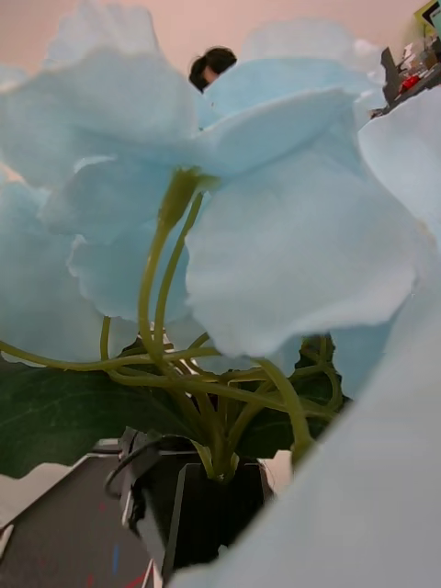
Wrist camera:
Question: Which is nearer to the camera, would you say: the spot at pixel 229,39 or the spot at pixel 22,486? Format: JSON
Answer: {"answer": "spot at pixel 229,39"}

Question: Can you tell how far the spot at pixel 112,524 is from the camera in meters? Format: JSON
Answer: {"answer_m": 1.90}

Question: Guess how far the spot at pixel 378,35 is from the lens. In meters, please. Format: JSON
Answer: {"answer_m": 2.32}

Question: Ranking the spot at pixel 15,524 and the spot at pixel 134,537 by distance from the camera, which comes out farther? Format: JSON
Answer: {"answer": "spot at pixel 15,524"}

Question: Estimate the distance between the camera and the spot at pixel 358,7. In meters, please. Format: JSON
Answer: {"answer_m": 2.30}

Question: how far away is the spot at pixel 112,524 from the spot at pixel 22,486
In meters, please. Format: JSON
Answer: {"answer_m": 1.11}

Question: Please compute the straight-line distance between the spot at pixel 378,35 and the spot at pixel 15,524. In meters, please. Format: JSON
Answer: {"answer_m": 4.24}

